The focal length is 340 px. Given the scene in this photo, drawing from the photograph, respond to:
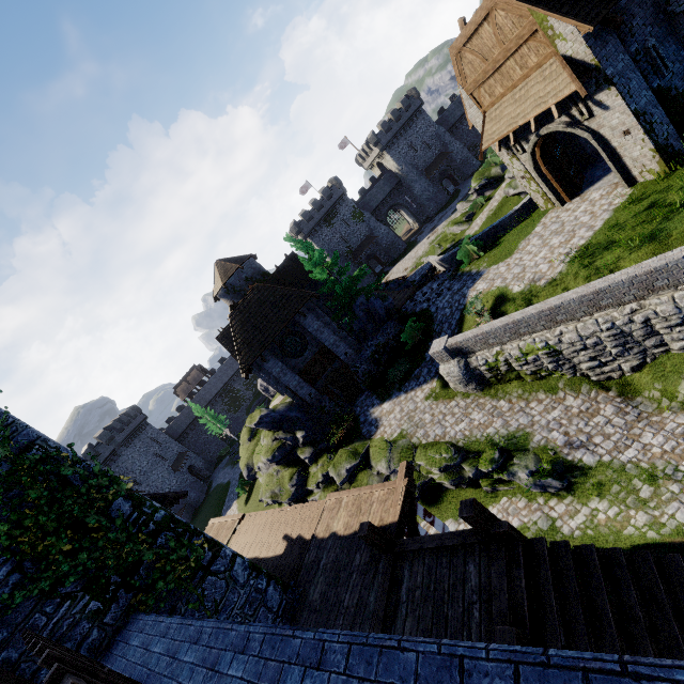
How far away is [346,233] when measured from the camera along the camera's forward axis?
5962 cm

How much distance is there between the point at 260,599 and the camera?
31.8 ft

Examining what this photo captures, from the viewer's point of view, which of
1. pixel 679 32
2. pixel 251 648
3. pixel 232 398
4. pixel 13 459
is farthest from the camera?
pixel 232 398

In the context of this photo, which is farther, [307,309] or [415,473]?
[307,309]

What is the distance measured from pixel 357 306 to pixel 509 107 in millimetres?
13576

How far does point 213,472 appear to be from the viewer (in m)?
57.5

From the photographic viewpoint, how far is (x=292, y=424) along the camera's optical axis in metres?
23.5

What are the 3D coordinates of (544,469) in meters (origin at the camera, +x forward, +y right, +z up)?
(12.48, 7.39, -4.66)

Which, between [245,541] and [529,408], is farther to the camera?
[245,541]

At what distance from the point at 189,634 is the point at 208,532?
17.2 metres

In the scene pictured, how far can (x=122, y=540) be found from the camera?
8.37m

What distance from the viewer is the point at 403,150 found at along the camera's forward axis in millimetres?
59062

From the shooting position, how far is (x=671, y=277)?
34.2 feet

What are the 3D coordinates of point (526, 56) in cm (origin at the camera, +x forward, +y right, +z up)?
(1292, 697, 1080)

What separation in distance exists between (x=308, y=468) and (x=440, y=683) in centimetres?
2190

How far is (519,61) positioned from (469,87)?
9.00ft

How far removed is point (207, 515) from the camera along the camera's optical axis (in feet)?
140

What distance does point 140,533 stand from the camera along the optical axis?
870 centimetres

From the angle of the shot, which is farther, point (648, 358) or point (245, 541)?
point (245, 541)

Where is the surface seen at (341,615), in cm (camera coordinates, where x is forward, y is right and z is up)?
(847, -1, -676)

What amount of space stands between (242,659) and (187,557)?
639 centimetres

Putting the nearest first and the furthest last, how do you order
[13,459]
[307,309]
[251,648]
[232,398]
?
[251,648] < [13,459] < [307,309] < [232,398]

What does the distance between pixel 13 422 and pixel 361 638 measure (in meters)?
9.71
